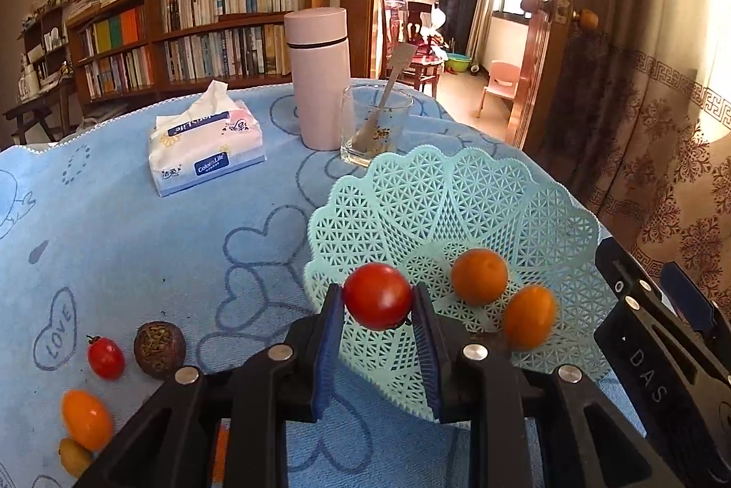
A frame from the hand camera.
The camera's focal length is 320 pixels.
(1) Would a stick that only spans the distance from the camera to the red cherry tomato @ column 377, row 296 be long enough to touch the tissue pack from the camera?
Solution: no
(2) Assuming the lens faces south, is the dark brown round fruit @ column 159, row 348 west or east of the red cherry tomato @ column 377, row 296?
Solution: east
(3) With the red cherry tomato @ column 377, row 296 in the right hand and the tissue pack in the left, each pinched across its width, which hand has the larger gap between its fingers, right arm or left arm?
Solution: left arm
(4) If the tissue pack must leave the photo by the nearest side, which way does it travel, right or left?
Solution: left
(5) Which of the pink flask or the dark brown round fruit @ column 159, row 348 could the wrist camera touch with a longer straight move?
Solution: the pink flask
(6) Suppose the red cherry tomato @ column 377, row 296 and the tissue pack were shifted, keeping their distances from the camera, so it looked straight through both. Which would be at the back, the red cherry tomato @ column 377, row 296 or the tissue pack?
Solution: the tissue pack
